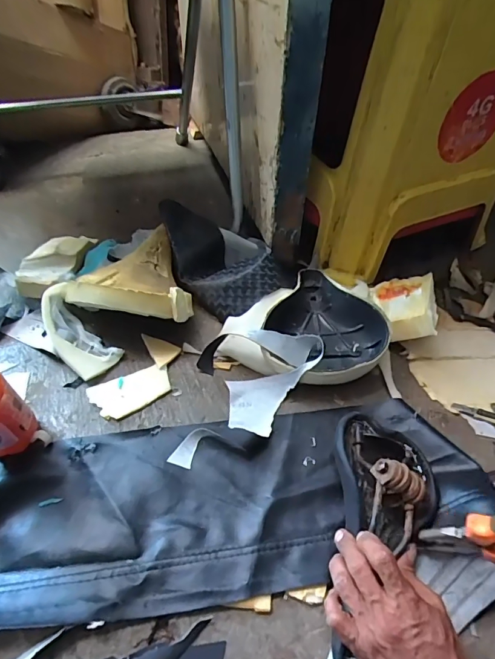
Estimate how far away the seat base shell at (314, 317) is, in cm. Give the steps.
Edges: (220, 329), (391, 329)
Real size ≈ 25.8 cm
Size in the image = 391 − 220 = 171 px
Focal length ≈ 410 px
Depth = focal length × real size / size in the image = 410 × 25.8 / 171 = 61.9 cm
